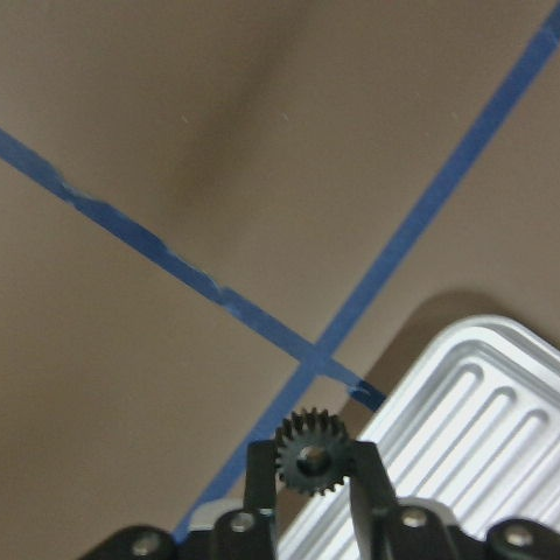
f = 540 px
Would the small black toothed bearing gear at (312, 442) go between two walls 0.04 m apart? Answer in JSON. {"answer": true}
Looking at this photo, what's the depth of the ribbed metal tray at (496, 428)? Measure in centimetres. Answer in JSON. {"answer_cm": 25.2}
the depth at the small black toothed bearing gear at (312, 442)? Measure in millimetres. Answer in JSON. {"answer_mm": 149}
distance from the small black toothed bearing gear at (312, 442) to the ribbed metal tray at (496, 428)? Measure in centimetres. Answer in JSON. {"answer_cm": 14.2}
